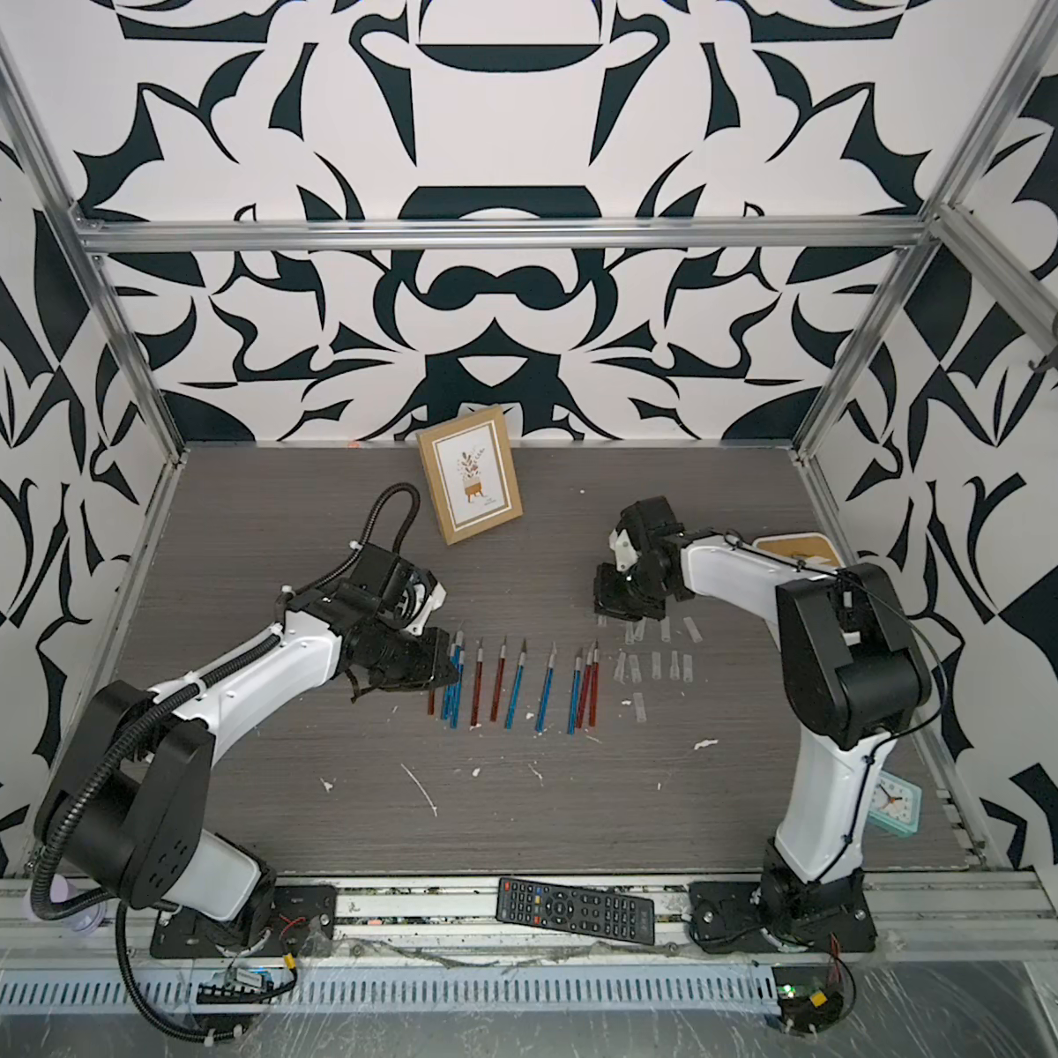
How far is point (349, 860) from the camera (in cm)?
80.7
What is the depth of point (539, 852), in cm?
80.7
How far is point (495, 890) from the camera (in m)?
0.783
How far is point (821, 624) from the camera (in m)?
0.544
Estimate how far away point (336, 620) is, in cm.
63.2
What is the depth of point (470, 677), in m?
0.948
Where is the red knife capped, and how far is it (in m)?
(495, 703), 0.922 m
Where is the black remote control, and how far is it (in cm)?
(527, 901), 76.1 cm
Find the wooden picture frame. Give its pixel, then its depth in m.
(468, 465), 1.062 m
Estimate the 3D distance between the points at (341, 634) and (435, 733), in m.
0.344
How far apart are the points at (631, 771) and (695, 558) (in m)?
0.317
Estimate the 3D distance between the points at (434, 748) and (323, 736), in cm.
15.0
